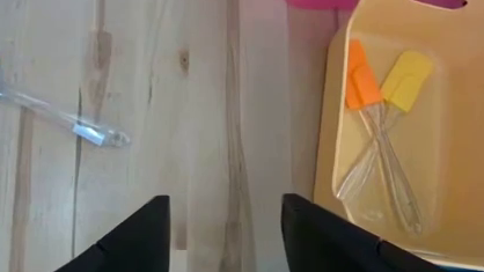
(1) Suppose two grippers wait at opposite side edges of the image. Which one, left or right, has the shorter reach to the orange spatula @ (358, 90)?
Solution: right
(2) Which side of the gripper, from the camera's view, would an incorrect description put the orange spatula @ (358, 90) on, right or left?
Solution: left
